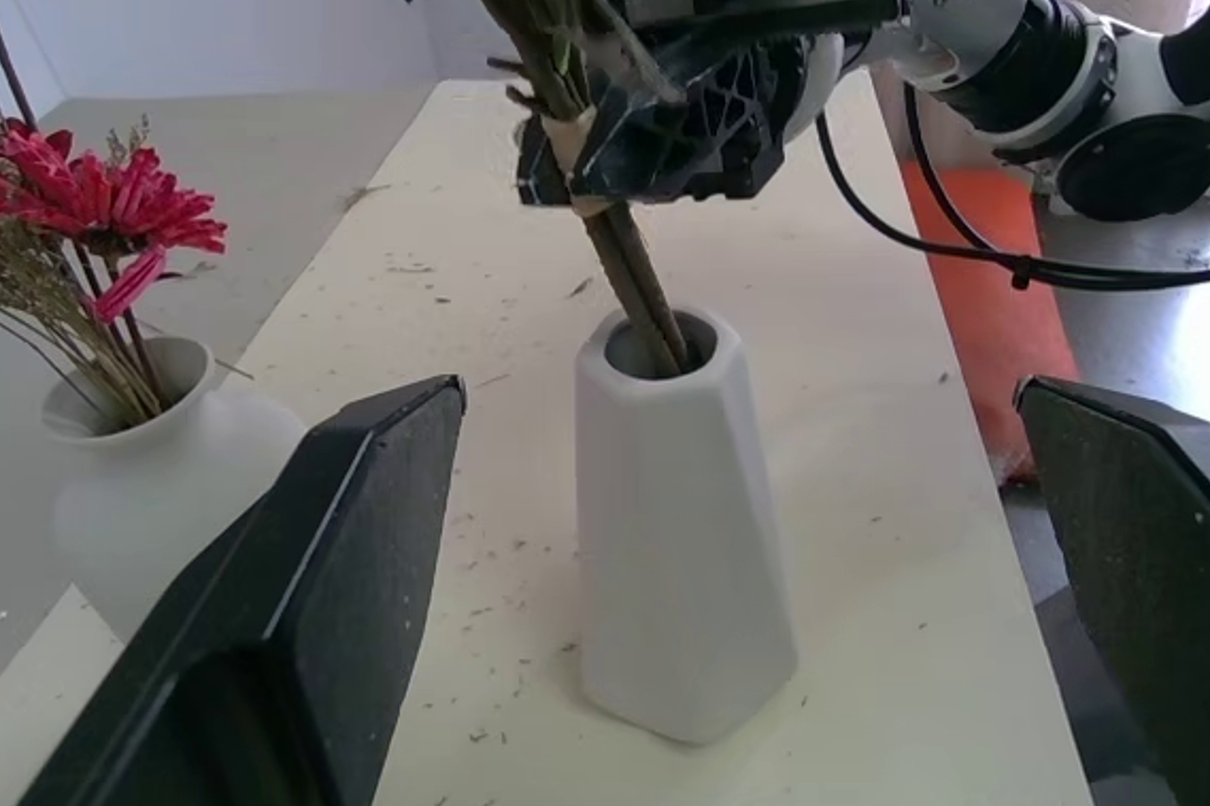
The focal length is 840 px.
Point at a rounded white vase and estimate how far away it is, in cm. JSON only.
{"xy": [143, 500], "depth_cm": 22.4}
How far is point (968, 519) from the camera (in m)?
0.338
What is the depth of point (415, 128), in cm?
70.3
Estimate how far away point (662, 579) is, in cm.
23.2
